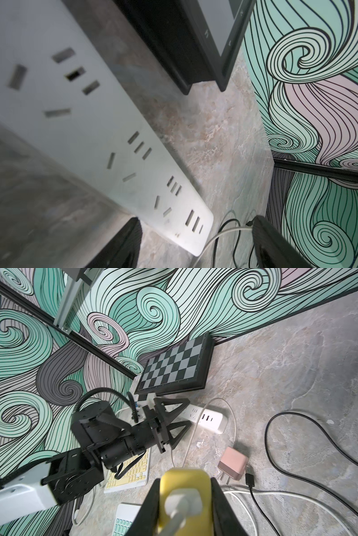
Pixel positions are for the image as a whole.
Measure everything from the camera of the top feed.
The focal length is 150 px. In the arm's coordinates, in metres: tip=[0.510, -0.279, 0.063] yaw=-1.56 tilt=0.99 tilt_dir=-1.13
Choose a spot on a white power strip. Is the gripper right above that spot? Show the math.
White power strip: pixel (100, 130)
Where the gripper would land: (164, 206)
Offset right in the picture ≈ -0.039 m
Offset up in the picture ≈ 0.056 m
Picture right, in the arm's axes = (cos(yaw), sin(yaw)) = (cos(-1.56), sin(-1.56)) = (0.011, -1.000)
Picture up, in the arm's axes = (-sin(yaw), cos(yaw)) = (1.000, 0.011)
Move = offset right × picture right + offset up × picture up = -0.039 × (0.011, -1.000) + 0.056 × (1.000, 0.011) = (0.056, 0.040) m
Target = tip + move = (0.510, -0.279) + (0.056, 0.040) = (0.566, -0.239) m
Distance to move = √(0.056² + 0.040²) = 0.069 m
Lined up (within 0.02 m)? 0.069 ≥ 0.02, so no
